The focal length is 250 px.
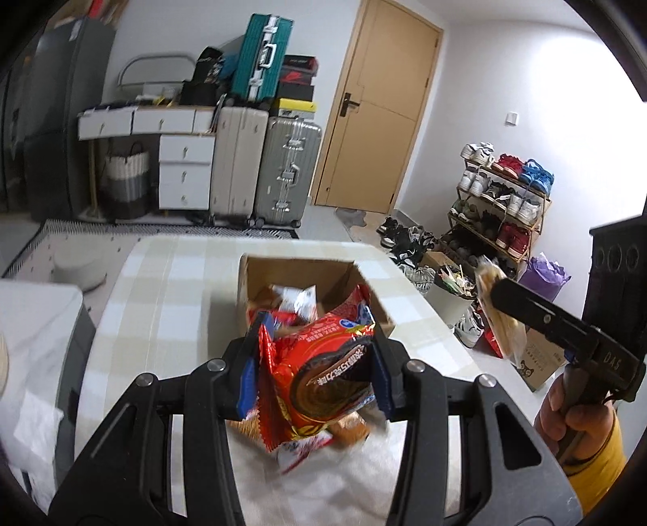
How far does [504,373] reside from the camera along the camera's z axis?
108.9 centimetres

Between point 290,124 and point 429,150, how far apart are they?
176.1 centimetres

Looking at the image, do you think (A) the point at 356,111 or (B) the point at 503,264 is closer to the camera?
(B) the point at 503,264

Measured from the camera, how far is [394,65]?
191.8 cm

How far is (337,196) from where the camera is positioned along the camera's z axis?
2557 millimetres

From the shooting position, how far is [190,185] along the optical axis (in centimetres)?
143.0

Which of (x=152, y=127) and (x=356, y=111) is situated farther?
(x=356, y=111)

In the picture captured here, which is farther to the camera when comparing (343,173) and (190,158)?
(343,173)

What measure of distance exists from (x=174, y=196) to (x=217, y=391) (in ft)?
5.61

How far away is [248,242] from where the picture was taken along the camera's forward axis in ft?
2.09

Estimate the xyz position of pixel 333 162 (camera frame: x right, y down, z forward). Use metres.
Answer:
(0.132, -0.891, 2.324)

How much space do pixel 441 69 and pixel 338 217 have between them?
2.25m

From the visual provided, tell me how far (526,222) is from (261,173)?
1818 mm

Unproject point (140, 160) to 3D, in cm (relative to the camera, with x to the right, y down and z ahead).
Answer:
(-117.3, -61.7, 124.6)

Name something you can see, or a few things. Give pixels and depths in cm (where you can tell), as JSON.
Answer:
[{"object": "yellow sleeve", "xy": [595, 465]}, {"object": "open cardboard box", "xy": [299, 279], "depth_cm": 43.7}, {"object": "shoe rack", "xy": [501, 202], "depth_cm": 136.9}, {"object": "door", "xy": [376, 114], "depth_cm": 218.1}, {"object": "cracker packet", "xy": [501, 324], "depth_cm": 11.7}, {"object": "table", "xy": [162, 291], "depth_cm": 40.7}]

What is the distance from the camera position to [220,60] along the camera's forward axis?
111.7 cm

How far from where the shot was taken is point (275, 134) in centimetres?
143.8

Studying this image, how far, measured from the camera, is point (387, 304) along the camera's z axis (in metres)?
0.55
